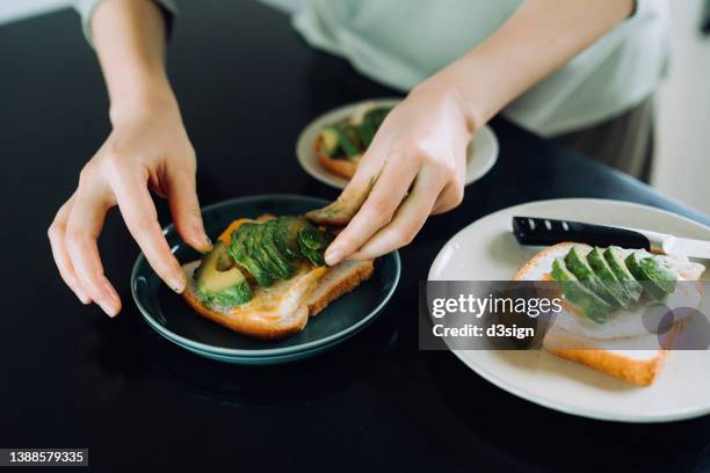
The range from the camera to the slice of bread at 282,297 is 61 centimeters.
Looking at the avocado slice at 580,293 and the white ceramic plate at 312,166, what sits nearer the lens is the avocado slice.
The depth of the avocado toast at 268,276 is 62 centimeters.
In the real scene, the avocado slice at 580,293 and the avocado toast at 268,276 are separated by 19 centimeters, point to point.
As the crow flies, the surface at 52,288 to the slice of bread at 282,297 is 17 centimeters.
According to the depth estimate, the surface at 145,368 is 59 centimeters from the camera.
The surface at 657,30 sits 90 centimeters from the camera.
